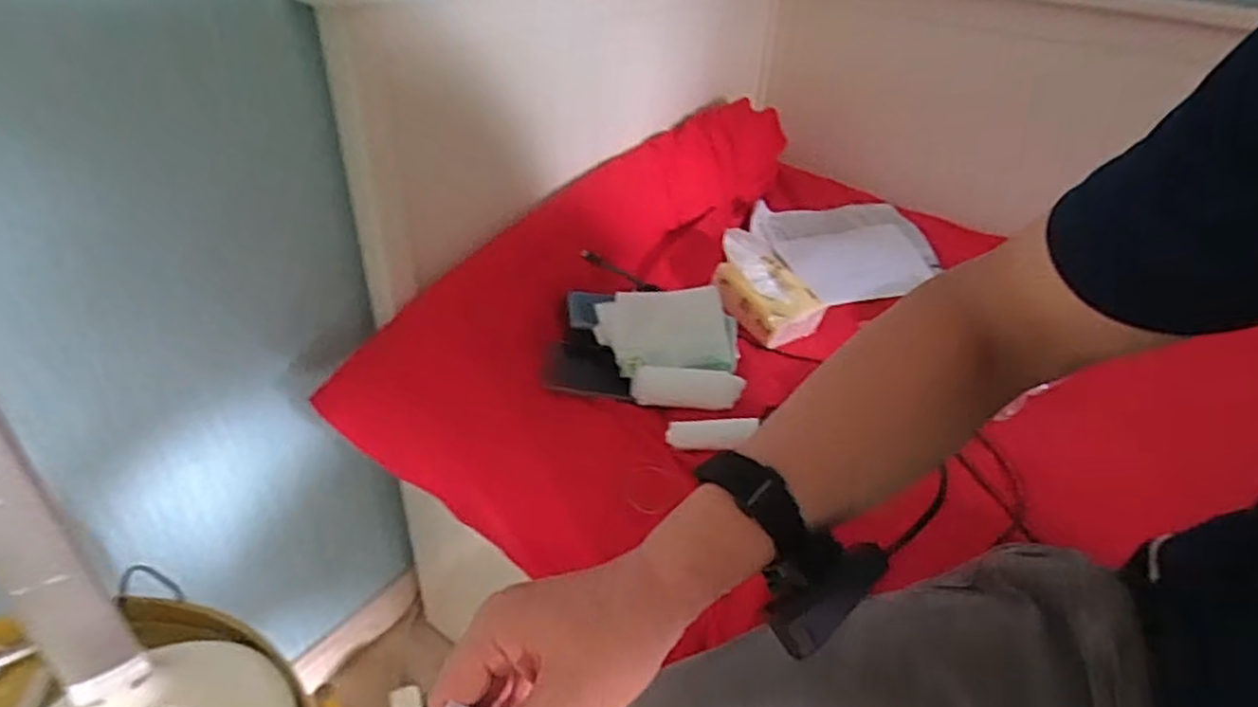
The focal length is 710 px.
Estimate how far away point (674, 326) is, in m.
0.795
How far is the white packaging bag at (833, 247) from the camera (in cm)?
107.6
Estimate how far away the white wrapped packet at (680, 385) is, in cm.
78.6
